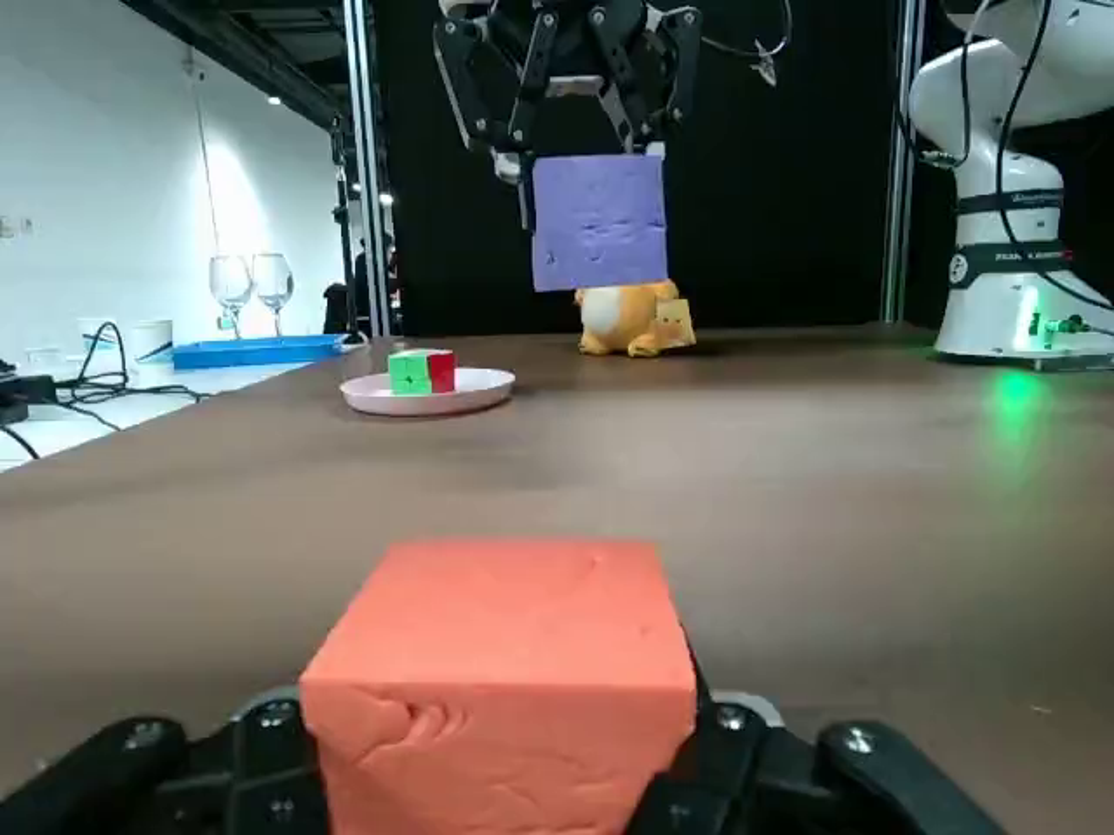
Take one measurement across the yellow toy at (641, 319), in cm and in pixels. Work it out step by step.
Physical span ~ 16.2 cm
Edges: (584, 325), (688, 315)
Apparent span = sqrt((688 - 584)**2 + (325 - 315)**2) = 104 px
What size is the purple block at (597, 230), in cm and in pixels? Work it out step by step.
Physical span ~ 7.4 cm
Edges: (593, 156), (601, 286)
Apparent span = sqrt((601 - 593)**2 + (286 - 156)**2) = 130 px
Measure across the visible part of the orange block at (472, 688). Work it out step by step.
Physical span ~ 5.9 cm
Edges: (301, 688), (693, 688)
Apparent span = 693 - 301 = 392 px
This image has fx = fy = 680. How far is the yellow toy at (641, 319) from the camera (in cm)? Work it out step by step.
Distance = focal length * physical span / apparent span = 680 * 16.2 / 104 = 105.9 cm
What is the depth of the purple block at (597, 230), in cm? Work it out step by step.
Distance = focal length * physical span / apparent span = 680 * 7.4 / 130 = 38.7 cm
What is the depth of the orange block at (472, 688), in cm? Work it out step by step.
Distance = focal length * physical span / apparent span = 680 * 5.9 / 392 = 10.2 cm
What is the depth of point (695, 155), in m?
1.454
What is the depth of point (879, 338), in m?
1.199
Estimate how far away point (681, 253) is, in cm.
149.9
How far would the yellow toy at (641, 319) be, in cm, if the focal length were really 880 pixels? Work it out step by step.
Distance = focal length * physical span / apparent span = 880 * 16.2 / 104 = 137.1 cm
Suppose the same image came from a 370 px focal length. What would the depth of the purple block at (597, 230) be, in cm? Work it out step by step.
Distance = focal length * physical span / apparent span = 370 * 7.4 / 130 = 21.1 cm
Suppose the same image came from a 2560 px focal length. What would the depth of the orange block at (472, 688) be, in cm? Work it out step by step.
Distance = focal length * physical span / apparent span = 2560 * 5.9 / 392 = 38.5 cm
